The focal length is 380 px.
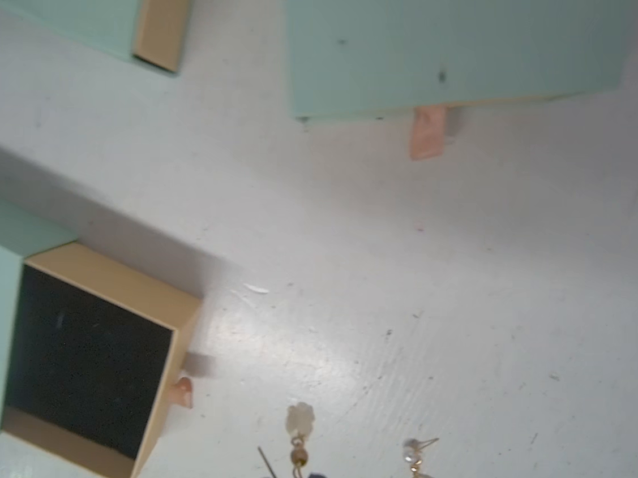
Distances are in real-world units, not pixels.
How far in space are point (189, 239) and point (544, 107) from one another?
0.145 meters

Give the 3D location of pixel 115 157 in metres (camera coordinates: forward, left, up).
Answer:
(0.157, 0.089, 0.033)

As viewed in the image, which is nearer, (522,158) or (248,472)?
(522,158)

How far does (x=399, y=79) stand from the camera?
11.8 cm

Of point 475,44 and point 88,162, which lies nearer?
point 475,44

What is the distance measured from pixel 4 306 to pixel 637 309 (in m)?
0.261

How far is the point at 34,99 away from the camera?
150mm

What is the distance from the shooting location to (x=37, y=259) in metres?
0.139

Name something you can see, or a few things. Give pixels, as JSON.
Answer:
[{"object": "earring", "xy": [298, 438]}]

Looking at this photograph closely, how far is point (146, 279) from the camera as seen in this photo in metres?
0.164

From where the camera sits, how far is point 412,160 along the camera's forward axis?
162 mm

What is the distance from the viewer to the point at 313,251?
16.8cm

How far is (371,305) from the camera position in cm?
17.5

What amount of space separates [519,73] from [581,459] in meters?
0.169

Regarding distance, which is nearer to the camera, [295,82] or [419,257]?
[295,82]

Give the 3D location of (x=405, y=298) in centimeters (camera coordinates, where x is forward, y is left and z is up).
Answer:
(17.4, -3.6, -2.5)

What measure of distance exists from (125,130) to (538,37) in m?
0.144

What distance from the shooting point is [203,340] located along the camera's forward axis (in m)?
0.176
